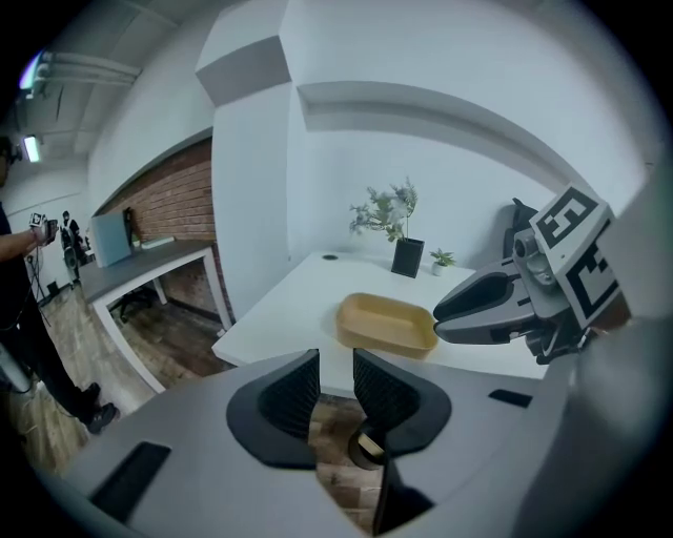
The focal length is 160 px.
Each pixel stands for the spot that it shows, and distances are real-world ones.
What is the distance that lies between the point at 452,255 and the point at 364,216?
0.576 metres

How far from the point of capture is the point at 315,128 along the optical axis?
1.950 ft

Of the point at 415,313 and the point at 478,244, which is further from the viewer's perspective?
the point at 478,244

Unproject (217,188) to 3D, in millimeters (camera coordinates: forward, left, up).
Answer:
(588, 550, 380)

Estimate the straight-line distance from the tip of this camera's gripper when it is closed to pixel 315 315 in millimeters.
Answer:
212

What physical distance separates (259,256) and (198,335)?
1078mm

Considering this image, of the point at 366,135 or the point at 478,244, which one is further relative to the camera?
the point at 478,244

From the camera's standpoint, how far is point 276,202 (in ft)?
1.877

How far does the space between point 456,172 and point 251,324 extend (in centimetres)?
96.1

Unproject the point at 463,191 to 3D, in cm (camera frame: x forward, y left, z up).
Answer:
(58.9, -60.7, 37.5)

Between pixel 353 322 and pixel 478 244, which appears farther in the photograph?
pixel 478 244

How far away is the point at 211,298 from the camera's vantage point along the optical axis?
3.734 feet

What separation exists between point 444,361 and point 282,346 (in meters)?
0.265

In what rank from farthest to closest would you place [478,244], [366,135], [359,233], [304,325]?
1. [478,244]
2. [366,135]
3. [359,233]
4. [304,325]

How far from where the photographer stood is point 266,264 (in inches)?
26.89

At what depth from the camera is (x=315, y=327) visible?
0.921ft

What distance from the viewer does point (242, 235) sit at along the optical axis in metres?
0.653

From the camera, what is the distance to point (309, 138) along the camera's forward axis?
615 mm

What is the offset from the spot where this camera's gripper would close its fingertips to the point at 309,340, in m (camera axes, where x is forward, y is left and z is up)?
(0.139, 0.051, -0.065)

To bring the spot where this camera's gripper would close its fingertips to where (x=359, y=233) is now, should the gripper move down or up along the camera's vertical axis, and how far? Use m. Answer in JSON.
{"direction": "up", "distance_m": 0.165}

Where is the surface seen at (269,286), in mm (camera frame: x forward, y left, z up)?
(727, 316, -77)

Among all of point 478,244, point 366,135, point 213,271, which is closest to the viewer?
point 366,135

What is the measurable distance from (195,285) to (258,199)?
1.137 metres

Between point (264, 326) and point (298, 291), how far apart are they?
0.140 m

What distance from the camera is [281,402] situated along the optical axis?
65 millimetres

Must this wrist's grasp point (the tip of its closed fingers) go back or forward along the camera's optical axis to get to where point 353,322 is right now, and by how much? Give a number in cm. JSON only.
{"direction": "forward", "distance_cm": 18.9}

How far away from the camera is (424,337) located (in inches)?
9.83
